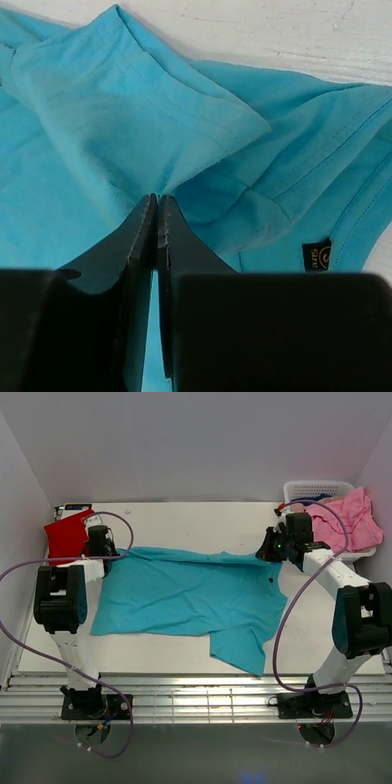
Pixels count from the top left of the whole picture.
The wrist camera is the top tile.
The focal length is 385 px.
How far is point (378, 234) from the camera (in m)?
0.206
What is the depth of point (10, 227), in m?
0.318
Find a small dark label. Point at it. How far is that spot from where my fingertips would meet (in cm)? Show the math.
Where the fingertips would meet: at (158, 205), depth ~ 14.9 cm
Small dark label: at (317, 258), depth ~ 21.9 cm
Ahead = object depth - fingertip depth = 21.9 - 14.9 = 7.0 cm
Right of the fingertips ~ 8.8 cm
Down from the fingertips ~ 3.8 cm
Total distance = sqrt(ahead**2 + right**2 + down**2) = sqrt(7.0**2 + 8.8**2 + 3.8**2) = 11.9 cm
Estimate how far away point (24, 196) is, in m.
0.309
